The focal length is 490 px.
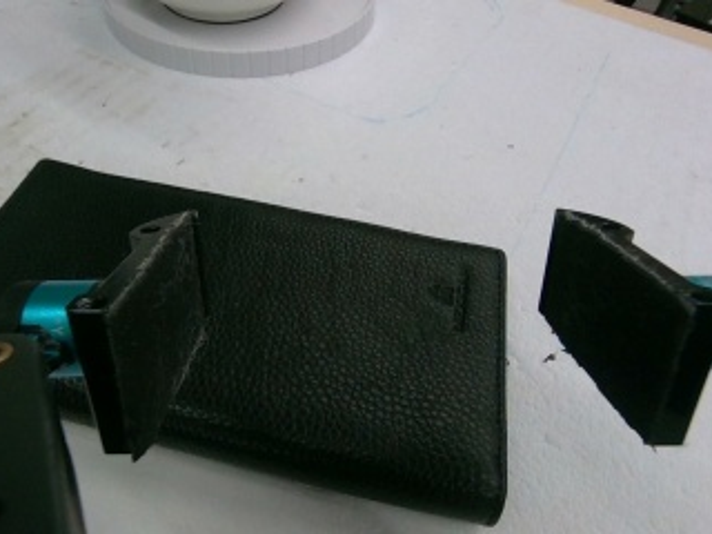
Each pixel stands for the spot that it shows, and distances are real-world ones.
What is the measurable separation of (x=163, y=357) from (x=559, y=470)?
125 millimetres

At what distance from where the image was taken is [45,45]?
26.3 cm

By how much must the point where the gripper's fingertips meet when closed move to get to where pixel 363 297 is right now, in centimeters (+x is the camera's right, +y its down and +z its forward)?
(-0.2, 0.3, 4.6)

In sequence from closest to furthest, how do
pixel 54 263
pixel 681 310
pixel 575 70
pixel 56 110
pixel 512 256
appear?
1. pixel 681 310
2. pixel 54 263
3. pixel 512 256
4. pixel 56 110
5. pixel 575 70

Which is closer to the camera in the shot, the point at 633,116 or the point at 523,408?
the point at 523,408

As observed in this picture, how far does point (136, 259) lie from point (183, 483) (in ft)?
0.281

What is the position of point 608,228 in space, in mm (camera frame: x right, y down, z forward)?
(50, -8, 98)

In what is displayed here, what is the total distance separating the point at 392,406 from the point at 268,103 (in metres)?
0.174

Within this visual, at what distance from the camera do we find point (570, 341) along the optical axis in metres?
0.105

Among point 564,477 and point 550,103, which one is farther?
point 550,103

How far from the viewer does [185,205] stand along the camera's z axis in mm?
176

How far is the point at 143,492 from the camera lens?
136 mm

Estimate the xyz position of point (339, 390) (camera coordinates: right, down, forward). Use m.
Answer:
(-0.005, 0.035, 0.138)

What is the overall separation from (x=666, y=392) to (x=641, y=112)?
240mm

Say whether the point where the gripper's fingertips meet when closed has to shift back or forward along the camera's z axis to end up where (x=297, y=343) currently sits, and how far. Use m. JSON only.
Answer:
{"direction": "forward", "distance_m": 0.034}

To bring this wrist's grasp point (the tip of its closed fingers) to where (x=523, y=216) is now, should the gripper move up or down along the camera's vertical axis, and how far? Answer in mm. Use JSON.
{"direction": "up", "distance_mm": 28}

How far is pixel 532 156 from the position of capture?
0.237 metres

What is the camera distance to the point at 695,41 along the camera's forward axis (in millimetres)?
324

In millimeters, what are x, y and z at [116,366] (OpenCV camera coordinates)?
(-36, 15, 70)

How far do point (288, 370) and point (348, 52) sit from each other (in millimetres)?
210

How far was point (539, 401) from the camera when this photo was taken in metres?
0.163

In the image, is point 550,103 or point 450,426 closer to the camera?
point 450,426

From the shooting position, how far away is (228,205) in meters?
0.178

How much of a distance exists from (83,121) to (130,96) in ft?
0.089

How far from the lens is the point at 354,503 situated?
13.9 cm

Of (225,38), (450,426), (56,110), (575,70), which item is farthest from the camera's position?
(575,70)

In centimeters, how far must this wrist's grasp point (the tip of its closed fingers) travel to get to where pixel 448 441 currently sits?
5.0
